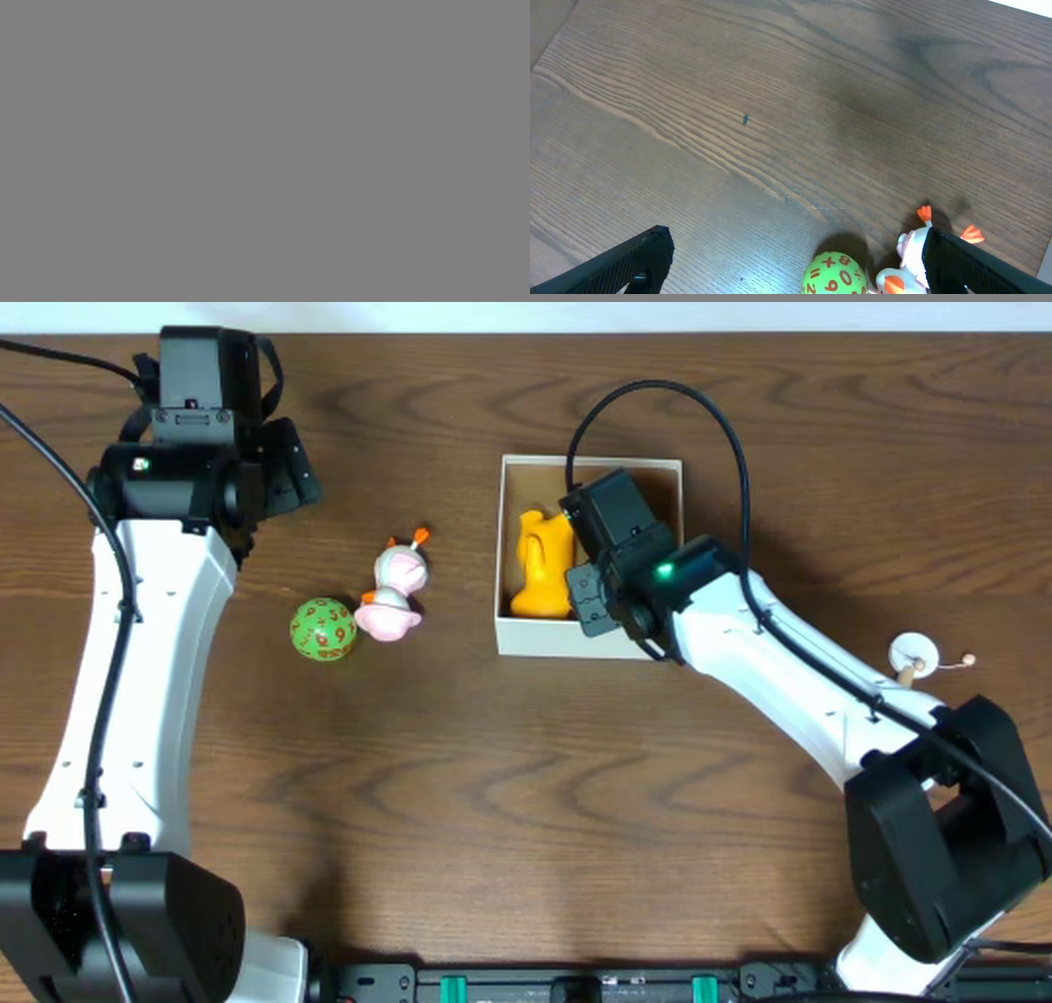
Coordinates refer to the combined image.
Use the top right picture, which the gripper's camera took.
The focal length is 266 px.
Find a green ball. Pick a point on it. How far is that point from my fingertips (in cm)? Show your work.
Where the fingertips would meet: at (790, 241), depth ~ 9.5 cm
Green ball: at (836, 276), depth ~ 25.1 cm
Ahead = object depth - fingertip depth = 25.1 - 9.5 = 15.6 cm
Right of the fingertips ~ 4.2 cm
Down from the fingertips ~ 8.9 cm
Total distance = sqrt(ahead**2 + right**2 + down**2) = sqrt(15.6**2 + 4.2**2 + 8.9**2) = 18.4 cm
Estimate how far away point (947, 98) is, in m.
0.329
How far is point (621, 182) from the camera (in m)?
0.360
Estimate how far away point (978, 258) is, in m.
0.070
